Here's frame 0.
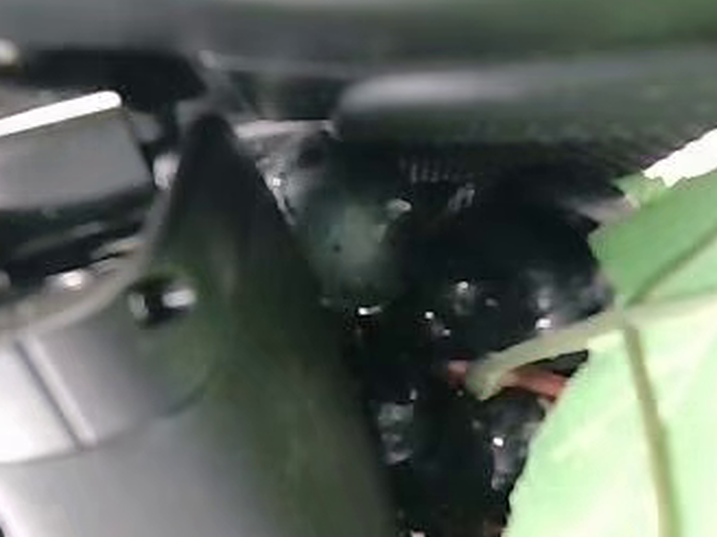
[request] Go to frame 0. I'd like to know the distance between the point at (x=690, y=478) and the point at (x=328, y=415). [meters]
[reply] 0.03 metres
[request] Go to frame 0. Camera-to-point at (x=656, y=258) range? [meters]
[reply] 0.06 metres
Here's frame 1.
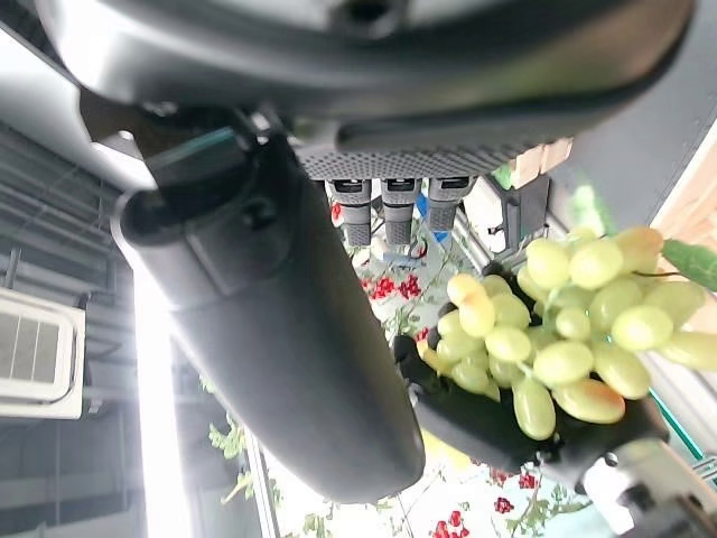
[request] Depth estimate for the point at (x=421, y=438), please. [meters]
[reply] 0.09 metres
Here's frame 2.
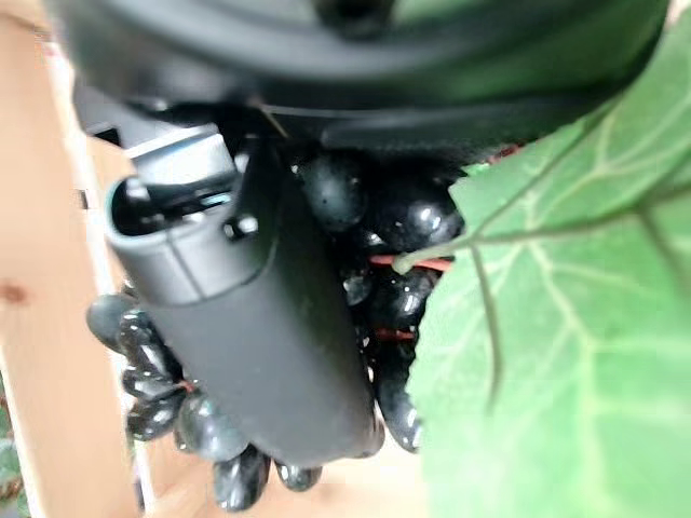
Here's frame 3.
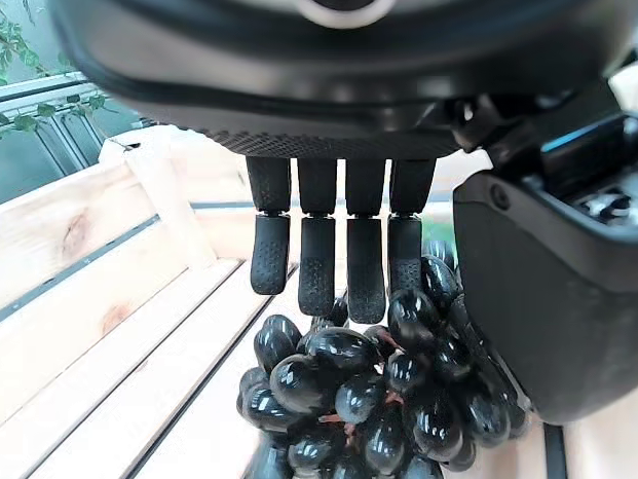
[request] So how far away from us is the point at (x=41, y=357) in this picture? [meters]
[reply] 0.24 metres
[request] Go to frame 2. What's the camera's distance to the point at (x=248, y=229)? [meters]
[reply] 0.05 metres
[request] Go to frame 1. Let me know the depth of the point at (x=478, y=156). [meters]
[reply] 0.07 metres
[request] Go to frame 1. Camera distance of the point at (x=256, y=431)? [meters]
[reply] 0.07 metres
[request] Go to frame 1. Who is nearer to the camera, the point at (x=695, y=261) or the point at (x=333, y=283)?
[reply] the point at (x=333, y=283)
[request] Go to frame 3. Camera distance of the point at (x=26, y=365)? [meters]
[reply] 0.23 metres
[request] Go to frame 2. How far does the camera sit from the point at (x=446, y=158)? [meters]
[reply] 0.07 metres
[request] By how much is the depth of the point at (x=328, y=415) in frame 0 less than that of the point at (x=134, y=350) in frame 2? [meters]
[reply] 0.02 metres
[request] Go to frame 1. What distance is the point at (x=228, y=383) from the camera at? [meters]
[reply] 0.06 metres
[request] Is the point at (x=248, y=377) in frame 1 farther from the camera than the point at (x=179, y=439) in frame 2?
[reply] no
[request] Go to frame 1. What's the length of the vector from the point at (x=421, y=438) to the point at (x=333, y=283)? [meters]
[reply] 0.06 metres
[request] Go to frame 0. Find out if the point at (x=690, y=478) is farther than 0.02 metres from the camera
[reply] yes
